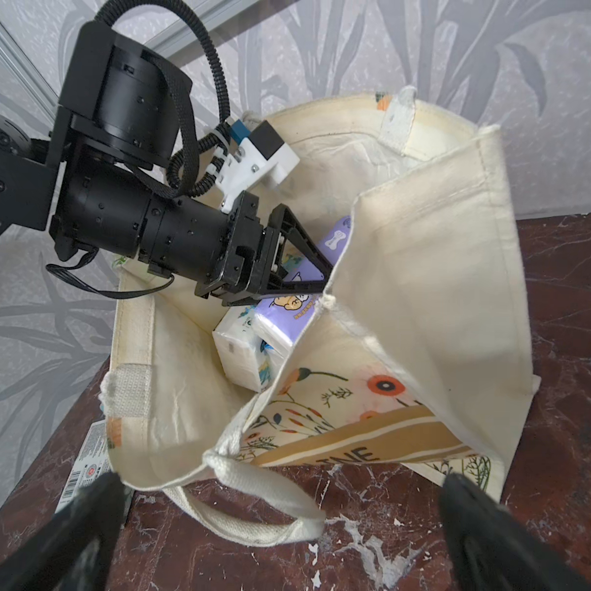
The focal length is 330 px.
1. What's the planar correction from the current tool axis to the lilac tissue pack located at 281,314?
right 0.1 centimeters, then down 5.6 centimeters
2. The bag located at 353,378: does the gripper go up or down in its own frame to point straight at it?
down
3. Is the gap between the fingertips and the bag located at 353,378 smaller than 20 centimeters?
yes
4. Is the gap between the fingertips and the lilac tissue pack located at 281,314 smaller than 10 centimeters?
no
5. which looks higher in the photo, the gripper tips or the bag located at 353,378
the bag located at 353,378
